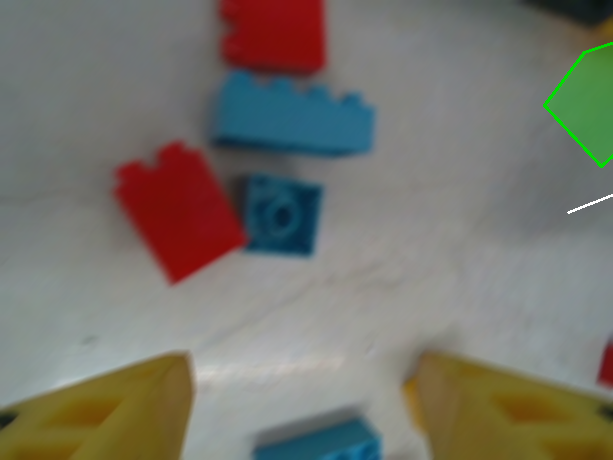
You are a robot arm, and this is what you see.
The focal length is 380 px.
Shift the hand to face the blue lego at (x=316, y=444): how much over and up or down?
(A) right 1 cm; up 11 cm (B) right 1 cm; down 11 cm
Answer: B
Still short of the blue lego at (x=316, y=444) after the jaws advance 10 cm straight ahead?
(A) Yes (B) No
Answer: B
